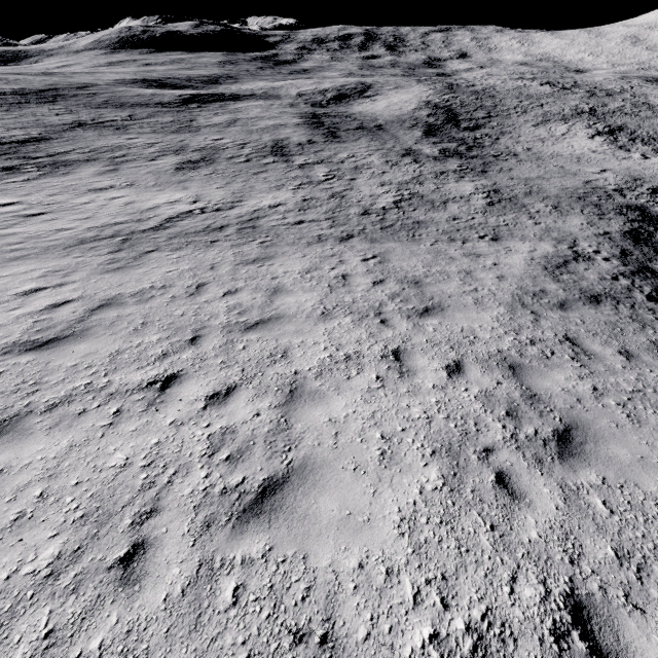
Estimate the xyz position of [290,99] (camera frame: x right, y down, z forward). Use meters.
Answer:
(-6.32, -37.65, 53.91)

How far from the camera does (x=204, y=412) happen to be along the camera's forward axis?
194 inches

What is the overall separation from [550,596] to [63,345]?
27.3ft

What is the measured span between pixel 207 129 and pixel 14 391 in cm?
3704

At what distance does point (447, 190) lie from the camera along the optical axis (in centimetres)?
2100

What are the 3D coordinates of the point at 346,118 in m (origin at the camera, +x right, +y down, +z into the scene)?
(2.26, -26.38, 41.28)

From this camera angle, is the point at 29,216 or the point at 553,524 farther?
the point at 29,216

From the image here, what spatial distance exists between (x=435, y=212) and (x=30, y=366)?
17351mm

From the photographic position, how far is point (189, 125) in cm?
3512

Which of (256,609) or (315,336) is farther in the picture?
(315,336)

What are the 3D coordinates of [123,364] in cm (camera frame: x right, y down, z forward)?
(-373, 64, 598)

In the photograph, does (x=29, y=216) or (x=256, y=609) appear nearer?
(x=256, y=609)

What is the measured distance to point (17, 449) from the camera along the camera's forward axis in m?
4.30

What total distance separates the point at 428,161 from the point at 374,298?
23.5 m

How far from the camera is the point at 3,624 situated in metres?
2.75

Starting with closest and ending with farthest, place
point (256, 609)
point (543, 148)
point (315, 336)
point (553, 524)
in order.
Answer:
point (256, 609)
point (553, 524)
point (315, 336)
point (543, 148)

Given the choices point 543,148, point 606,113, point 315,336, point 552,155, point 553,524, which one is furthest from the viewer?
point 606,113

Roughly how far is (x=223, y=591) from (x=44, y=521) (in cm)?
216

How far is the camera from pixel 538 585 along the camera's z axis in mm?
3031

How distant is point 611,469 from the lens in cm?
426

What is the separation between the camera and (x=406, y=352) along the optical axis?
6.47m

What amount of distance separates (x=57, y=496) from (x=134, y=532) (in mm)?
1153

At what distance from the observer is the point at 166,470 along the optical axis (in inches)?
160
